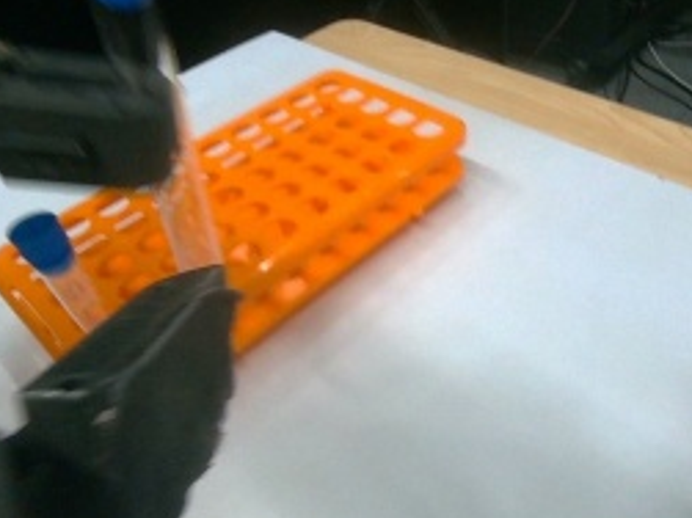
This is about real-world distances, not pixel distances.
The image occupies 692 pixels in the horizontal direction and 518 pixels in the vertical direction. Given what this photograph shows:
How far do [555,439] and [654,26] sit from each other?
1.820m

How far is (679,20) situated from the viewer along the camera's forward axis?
179.1 cm

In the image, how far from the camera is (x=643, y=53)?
170.5 centimetres

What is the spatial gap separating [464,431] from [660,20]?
187.4 centimetres

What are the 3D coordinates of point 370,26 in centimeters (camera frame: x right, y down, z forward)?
(2.8, -24.1, 62.3)

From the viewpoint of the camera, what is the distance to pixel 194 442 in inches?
3.18

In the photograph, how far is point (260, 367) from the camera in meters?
0.304

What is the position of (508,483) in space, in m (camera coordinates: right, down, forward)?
(0.067, 0.093, 0.240)

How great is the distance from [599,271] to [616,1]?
1.467 m

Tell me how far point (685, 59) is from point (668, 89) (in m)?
0.190

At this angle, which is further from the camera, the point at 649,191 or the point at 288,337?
the point at 649,191

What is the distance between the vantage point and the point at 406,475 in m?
0.251

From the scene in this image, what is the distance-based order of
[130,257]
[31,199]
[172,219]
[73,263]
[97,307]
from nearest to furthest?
[172,219]
[73,263]
[97,307]
[130,257]
[31,199]

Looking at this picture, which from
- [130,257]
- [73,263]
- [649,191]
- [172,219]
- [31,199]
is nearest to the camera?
[172,219]

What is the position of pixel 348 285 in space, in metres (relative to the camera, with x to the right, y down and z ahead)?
(0.003, 0.015, 0.335)

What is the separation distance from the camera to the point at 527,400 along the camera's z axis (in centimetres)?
26.5

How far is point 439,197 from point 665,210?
137 millimetres

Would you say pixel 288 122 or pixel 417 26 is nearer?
pixel 288 122

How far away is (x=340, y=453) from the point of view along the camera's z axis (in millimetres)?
263

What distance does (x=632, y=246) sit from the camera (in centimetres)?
32.2

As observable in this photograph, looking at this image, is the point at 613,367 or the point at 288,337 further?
the point at 288,337

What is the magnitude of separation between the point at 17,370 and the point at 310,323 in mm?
152

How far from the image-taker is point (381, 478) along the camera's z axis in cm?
25.1
